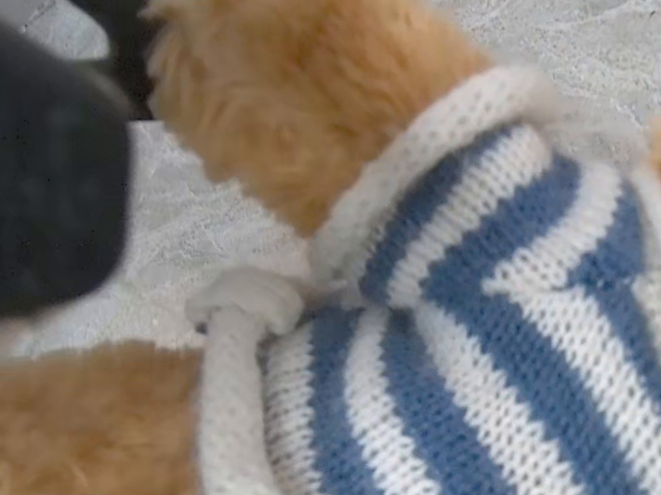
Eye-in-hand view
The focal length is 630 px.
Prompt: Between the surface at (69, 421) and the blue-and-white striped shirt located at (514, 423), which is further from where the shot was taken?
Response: The surface at (69, 421).

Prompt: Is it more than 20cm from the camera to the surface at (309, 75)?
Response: No.

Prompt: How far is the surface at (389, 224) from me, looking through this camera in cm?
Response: 10.7cm.

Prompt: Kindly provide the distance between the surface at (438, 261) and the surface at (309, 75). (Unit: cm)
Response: 3.7cm.

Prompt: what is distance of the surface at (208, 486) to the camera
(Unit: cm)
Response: 9.1cm.

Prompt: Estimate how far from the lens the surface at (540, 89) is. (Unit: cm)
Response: 10.9cm.

